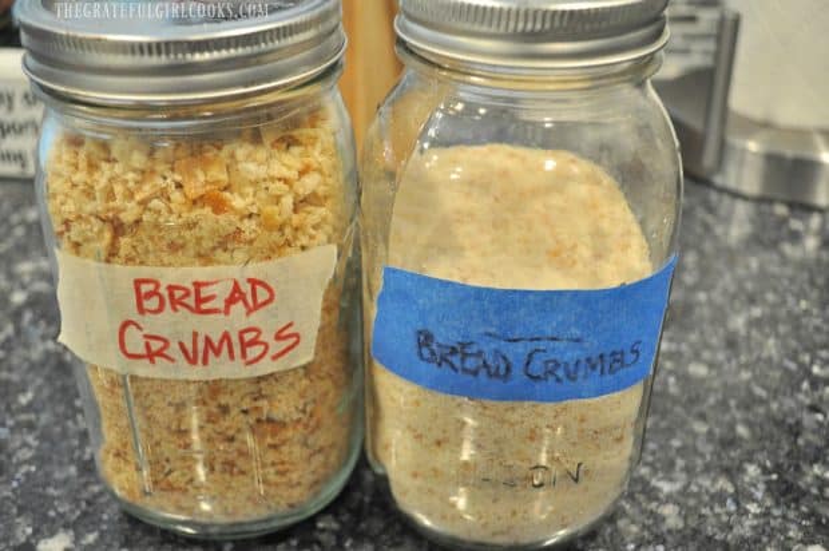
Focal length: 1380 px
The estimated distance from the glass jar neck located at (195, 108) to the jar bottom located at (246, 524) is 14.8 cm.
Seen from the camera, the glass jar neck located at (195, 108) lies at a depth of 41.2 cm.
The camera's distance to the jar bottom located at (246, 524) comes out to 47.3 cm.
